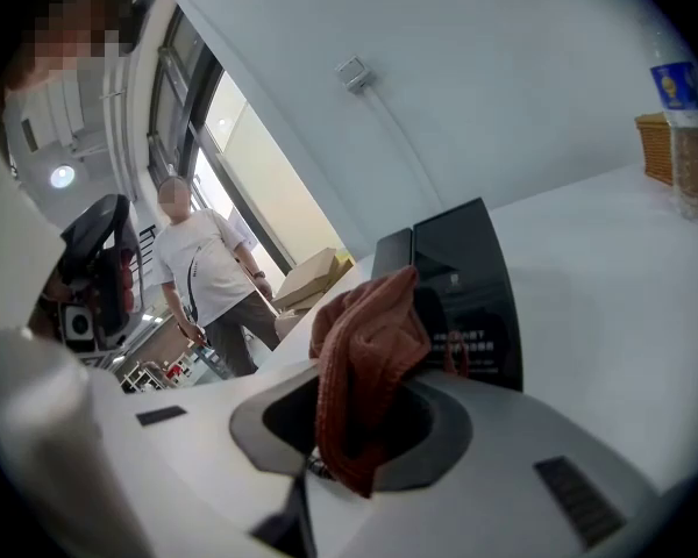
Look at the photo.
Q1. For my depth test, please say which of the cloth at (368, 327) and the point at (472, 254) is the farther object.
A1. the point at (472, 254)

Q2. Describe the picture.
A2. A reddish-brown cloth is held by a gripper over a white surface, with black panels behind it and a person in a white T-shirt standing in the background.

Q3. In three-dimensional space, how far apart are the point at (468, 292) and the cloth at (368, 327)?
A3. roughly 6.8 cm

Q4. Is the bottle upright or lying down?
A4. The bottle is standing upright.

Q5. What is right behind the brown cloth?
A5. A glossy black panel

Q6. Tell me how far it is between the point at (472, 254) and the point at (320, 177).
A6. roughly 57.9 cm

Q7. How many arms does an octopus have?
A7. An octopus has eight arms.

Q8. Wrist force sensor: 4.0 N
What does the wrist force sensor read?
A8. 4.0 N

